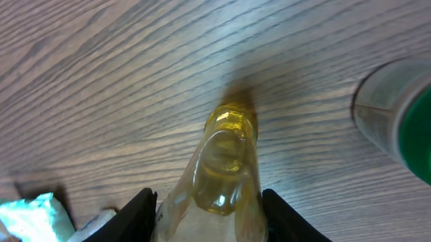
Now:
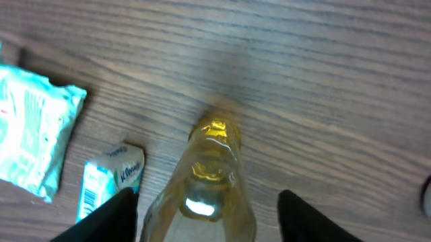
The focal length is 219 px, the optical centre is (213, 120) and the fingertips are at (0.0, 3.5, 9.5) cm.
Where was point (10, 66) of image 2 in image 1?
[4, 203]
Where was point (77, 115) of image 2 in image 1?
[61, 209]
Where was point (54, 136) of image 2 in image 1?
[52, 232]
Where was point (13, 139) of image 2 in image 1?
out of view
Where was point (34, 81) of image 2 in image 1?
[19, 205]
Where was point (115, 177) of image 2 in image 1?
out of view
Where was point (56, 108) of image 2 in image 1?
[39, 215]
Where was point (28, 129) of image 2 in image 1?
[39, 234]
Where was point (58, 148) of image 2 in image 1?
[62, 237]
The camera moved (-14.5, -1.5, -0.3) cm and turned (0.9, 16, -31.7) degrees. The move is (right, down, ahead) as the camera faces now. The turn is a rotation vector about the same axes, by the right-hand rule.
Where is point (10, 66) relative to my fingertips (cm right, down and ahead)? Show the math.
Match in image 1: (4, 203)
Lens distortion: small
With the camera's turn undone = (4, 203) rotated by (-0.9, -16, 31.7) degrees = (-184, 45)
Parallax in x = -184 − 10 = -194 px
Pixels from centre = -184 − 213 = -397 px
Depth = (focal length × move right − pixels from centre × move ahead) / parallax = (219 × (-14.5) − (-397) × (-0.3)) / (-194) = (-3175.5 − 119.1) / (-194) = -3294.6 / (-194) = 17.0 cm
Right of the camera ≈ -16.0 cm
Down from the camera ≈ -4.2 cm
Offset = (right, down, depth) − fingertips = (-16.0, -4.2, 17.0) − (0.0, 3.5, 9.5) = (-16.0, -7.7, 7.5) cm
Is that point where the fingertips would close? no
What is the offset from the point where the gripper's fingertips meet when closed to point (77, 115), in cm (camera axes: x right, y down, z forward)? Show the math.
Match in image 1: (61, 209)
Lens distortion: small
With the camera's turn undone = (61, 209) rotated by (-0.9, -16, 31.7) degrees = (-92, 98)
Parallax in x = -92 − 77 = -169 px
Pixels from centre = -92 − 213 = -305 px
Depth = (focal length × move right − pixels from centre × move ahead) / parallax = (219 × (-14.5) − (-305) × (-0.3)) / (-169) = (-3175.5 − 91.5) / (-169) = -3267 / (-169) = 19.3 cm
Right of the camera ≈ -12.2 cm
Down from the camera ≈ -0.4 cm
Offset = (right, down, depth) − fingertips = (-12.2, -0.4, 19.3) − (0.0, 3.5, 9.5) = (-12.2, -3.9, 9.8) cm
Is that point where the fingertips would close? no
